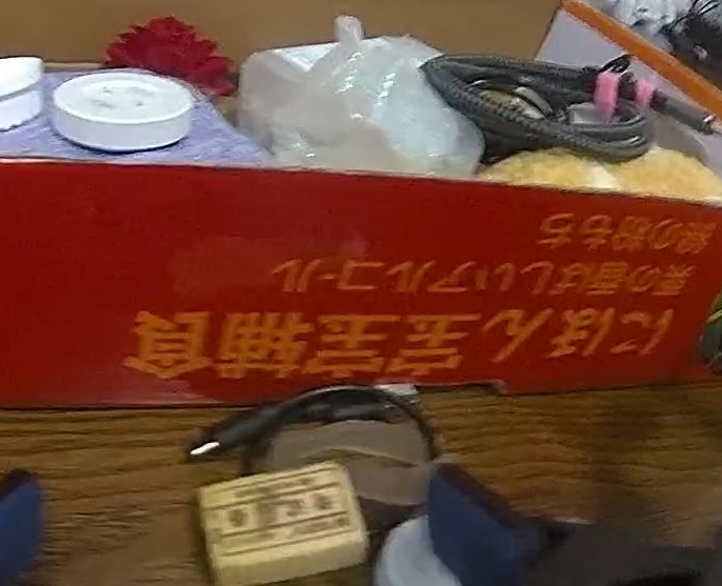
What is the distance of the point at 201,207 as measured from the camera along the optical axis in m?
0.153

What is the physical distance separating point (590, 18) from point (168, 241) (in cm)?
30.3

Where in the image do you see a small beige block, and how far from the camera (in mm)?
(283,539), 152 mm

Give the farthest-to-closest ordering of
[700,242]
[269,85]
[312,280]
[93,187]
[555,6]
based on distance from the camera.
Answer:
1. [555,6]
2. [269,85]
3. [700,242]
4. [312,280]
5. [93,187]

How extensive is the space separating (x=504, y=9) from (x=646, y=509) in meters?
0.282

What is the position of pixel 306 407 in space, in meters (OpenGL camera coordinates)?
(-0.013, -0.028, -0.192)

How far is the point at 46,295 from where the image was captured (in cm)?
15.5

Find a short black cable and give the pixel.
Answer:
[315, 418]

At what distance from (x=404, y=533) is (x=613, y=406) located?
0.327 feet

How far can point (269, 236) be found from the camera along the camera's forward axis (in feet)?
0.532

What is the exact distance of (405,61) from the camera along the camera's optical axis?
9.24 inches

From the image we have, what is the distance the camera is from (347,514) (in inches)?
6.23

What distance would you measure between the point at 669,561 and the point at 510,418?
12.9 cm

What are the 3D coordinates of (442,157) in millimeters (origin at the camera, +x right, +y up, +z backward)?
(25, 40, -230)

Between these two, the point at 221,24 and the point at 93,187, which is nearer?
the point at 93,187

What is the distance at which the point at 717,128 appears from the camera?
0.983 ft

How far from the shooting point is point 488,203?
0.568 feet

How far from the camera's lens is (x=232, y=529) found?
15.2 cm

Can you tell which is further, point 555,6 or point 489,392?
point 555,6
